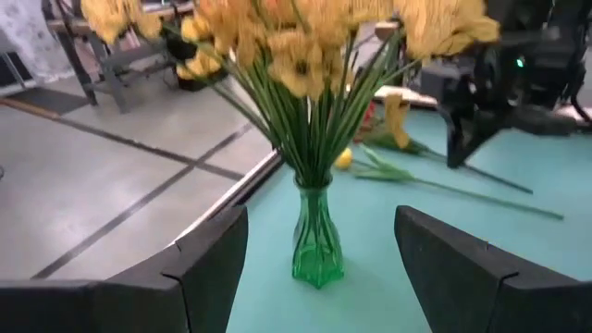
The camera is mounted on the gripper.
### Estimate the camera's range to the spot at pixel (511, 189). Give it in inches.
16.7

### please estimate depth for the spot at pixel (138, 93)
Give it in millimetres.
3576

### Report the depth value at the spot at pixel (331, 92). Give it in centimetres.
18.5

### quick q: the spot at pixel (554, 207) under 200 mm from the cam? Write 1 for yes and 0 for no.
0

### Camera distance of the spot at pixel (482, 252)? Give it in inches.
2.8

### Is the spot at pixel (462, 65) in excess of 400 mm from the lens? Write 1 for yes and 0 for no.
0

